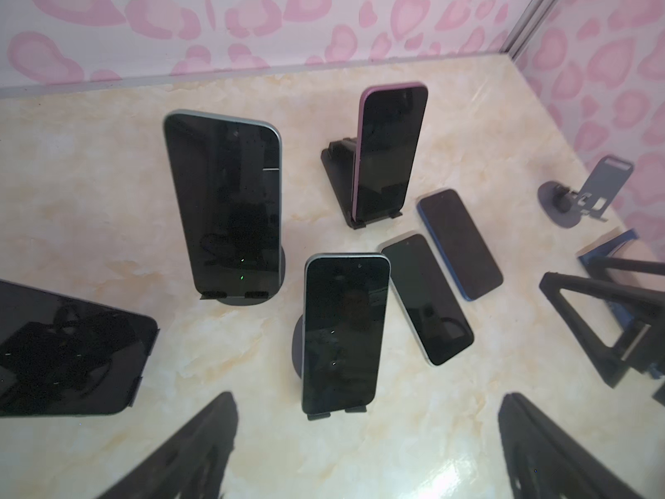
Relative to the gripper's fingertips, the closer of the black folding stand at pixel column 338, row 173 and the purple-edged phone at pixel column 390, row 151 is the purple-edged phone.
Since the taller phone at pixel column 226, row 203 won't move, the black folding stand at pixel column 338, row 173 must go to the left in the image to meet it.
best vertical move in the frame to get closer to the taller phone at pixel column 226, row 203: up
